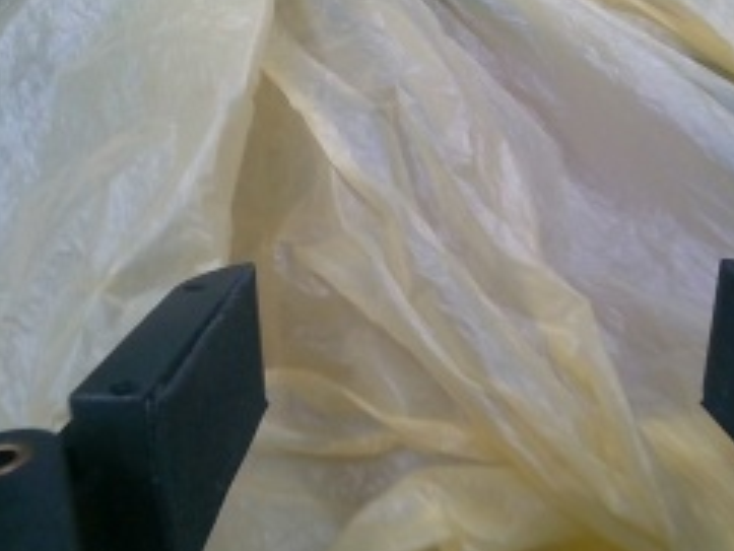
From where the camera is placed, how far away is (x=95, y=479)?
0.222 feet

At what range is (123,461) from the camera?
67mm

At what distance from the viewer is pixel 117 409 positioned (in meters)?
0.066

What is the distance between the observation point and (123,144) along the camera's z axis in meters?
0.124

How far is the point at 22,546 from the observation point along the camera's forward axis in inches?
2.14

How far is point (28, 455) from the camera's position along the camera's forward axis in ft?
0.213

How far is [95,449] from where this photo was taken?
0.220 ft
